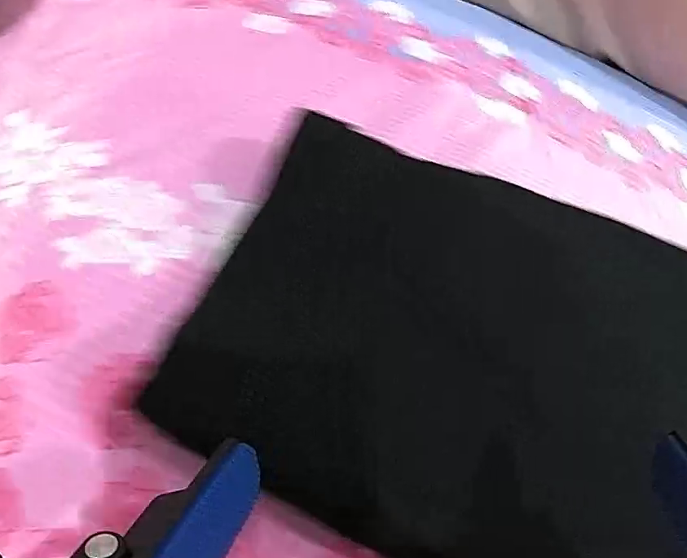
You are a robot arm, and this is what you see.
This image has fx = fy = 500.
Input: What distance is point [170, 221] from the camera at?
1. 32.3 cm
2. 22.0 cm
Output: 2
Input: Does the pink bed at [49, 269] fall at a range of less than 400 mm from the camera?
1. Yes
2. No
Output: 1
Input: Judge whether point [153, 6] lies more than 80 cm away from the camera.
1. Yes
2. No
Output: 2
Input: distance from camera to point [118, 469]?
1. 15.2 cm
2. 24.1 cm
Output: 1
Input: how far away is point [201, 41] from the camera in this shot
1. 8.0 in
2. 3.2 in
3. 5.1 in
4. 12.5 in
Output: 4
